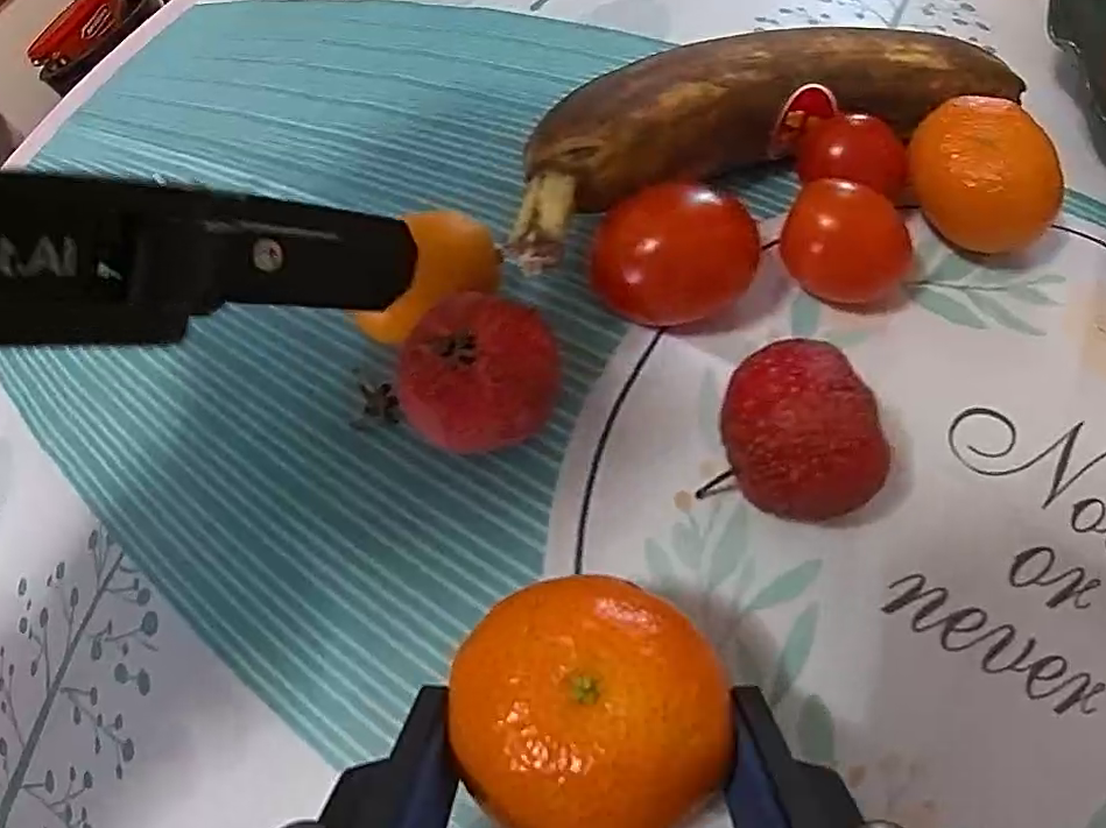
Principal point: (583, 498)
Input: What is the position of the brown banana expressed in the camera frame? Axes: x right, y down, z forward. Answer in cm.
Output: (2.5, -9.3, 14.2)
